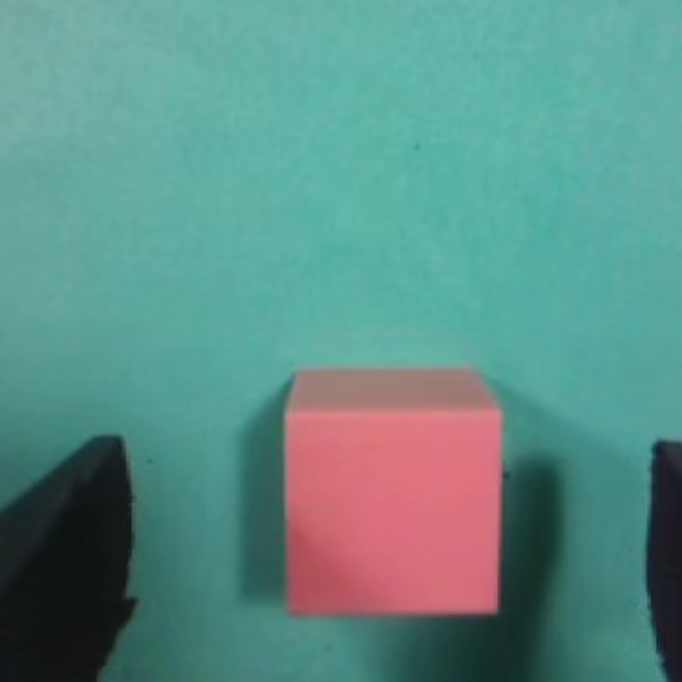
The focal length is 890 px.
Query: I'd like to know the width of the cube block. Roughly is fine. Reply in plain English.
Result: Something like 3 cm.
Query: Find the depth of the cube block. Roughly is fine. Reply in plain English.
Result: The camera is 14 cm from the cube block.
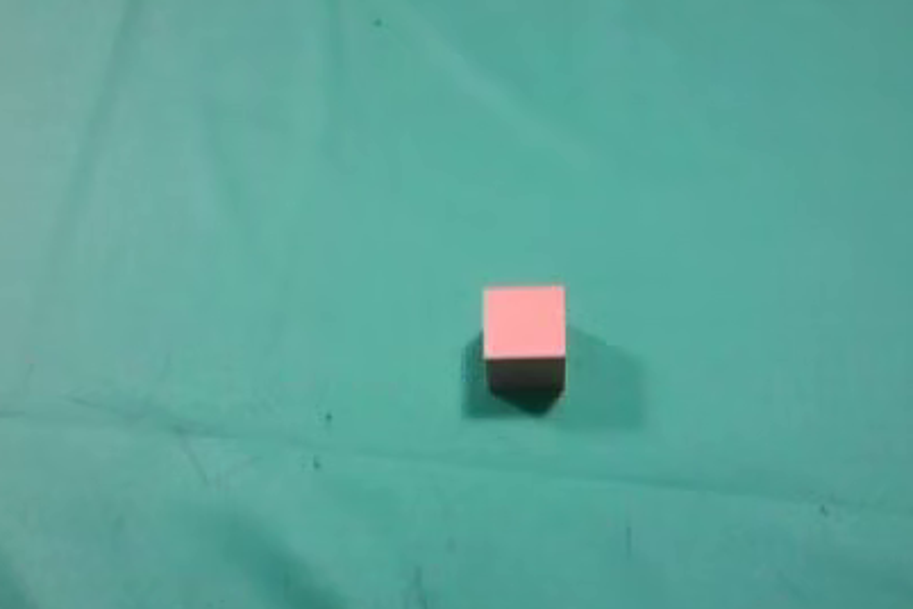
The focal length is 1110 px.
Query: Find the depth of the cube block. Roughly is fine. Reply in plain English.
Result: The camera is 42 cm from the cube block.
